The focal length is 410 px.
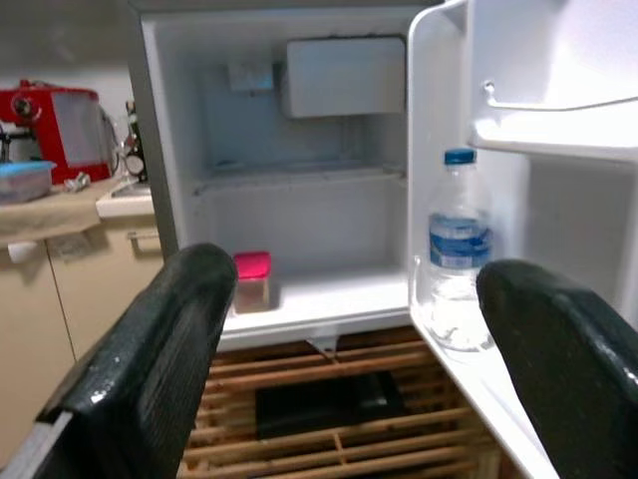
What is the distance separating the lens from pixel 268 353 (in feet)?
1.952

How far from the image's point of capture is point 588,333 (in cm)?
6.5

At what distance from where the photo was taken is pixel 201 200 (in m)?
0.586

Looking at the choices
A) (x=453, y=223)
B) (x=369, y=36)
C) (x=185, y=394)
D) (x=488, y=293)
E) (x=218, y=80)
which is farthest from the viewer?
(x=218, y=80)

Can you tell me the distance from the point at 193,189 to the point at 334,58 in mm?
265

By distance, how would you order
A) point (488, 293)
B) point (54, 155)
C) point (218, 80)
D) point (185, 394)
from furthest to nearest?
point (54, 155)
point (218, 80)
point (488, 293)
point (185, 394)

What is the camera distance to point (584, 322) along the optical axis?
6.6 centimetres

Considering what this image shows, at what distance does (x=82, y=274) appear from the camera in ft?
3.015

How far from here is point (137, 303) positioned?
7.0 centimetres

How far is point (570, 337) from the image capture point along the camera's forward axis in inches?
2.69

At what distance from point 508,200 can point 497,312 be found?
0.347 meters

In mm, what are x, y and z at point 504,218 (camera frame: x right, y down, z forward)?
(185, -21, 408)

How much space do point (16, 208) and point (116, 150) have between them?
1.520 ft

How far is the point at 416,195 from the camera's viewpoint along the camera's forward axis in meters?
0.466

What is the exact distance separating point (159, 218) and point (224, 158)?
1.076ft

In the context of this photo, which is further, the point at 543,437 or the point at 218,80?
the point at 218,80

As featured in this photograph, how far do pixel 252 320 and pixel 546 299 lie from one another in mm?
551

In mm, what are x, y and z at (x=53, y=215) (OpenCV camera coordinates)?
(-584, -52, 874)

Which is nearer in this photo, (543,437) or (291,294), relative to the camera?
(543,437)

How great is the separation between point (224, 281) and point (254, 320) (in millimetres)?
522

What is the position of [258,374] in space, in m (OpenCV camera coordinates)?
(-0.089, 0.192, 0.570)

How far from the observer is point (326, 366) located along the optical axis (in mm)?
581
